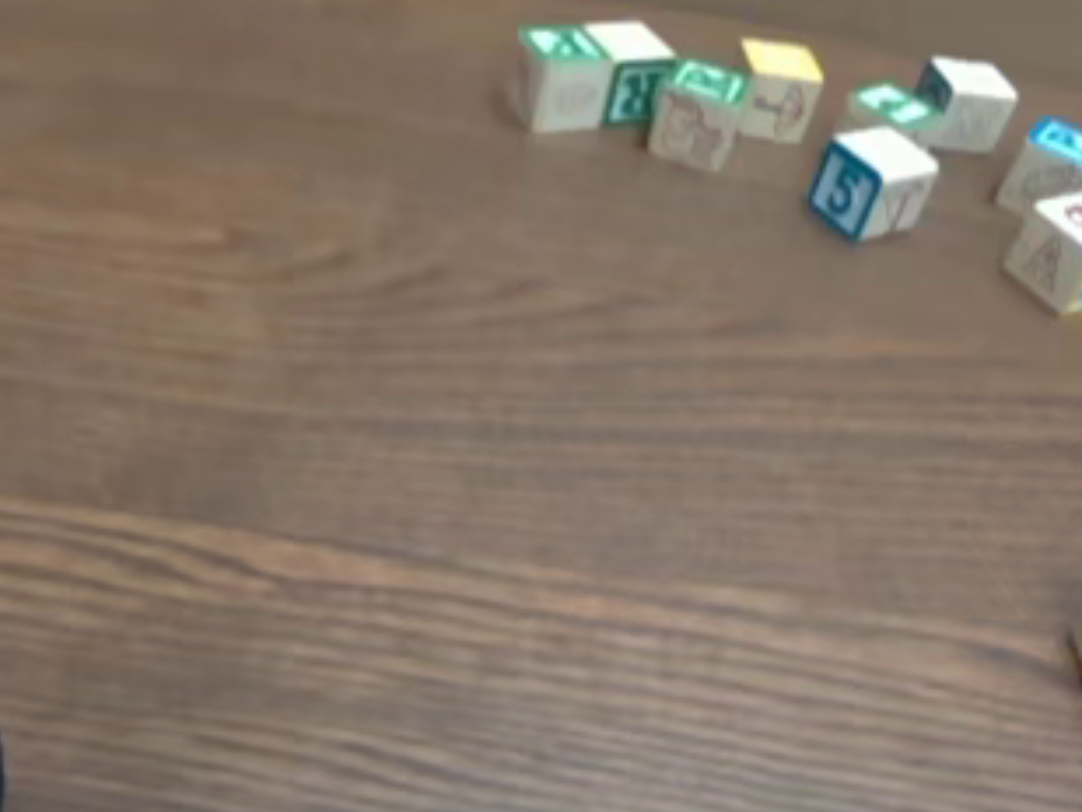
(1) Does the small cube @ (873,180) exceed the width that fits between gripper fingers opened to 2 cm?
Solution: yes
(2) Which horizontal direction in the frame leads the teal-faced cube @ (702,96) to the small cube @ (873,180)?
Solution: right
